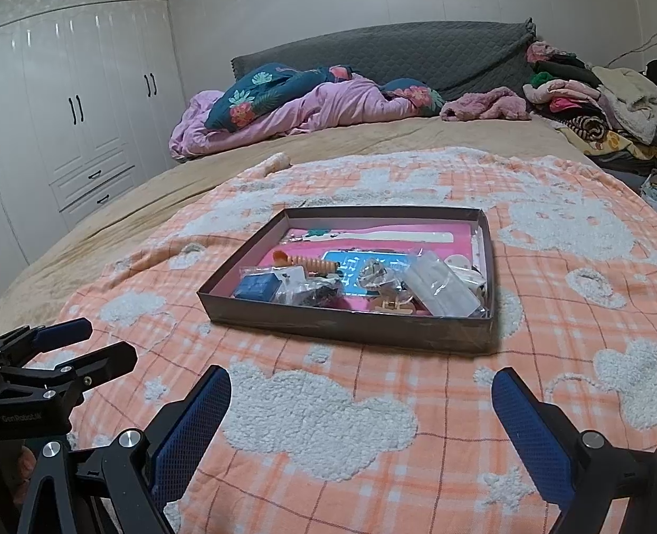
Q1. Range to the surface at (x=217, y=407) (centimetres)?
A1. 10.0

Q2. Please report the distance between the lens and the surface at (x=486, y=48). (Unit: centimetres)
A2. 150.3

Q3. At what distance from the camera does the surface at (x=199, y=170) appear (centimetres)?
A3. 130.1

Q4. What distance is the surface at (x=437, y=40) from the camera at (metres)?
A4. 1.611

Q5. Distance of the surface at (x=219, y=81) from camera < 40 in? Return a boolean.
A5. false

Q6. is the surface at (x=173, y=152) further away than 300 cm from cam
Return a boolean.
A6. false

